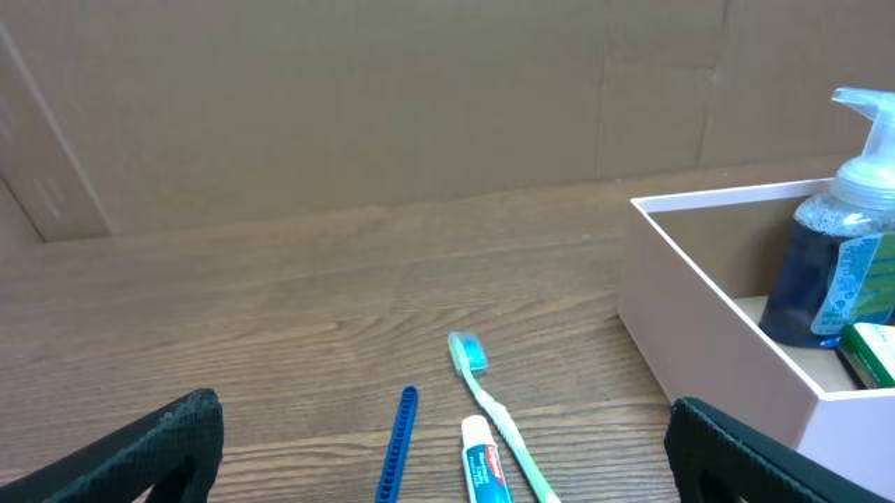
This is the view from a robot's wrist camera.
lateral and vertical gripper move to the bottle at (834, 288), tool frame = 25.0 centimetres to the right, 7.7 centimetres down
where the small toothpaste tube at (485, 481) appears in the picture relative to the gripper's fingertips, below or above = below
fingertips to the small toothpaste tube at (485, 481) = 2.0 centimetres to the right, 13.9 centimetres down, 8.9 centimetres forward
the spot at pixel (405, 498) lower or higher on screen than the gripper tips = lower
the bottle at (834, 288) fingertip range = 31.8 centimetres
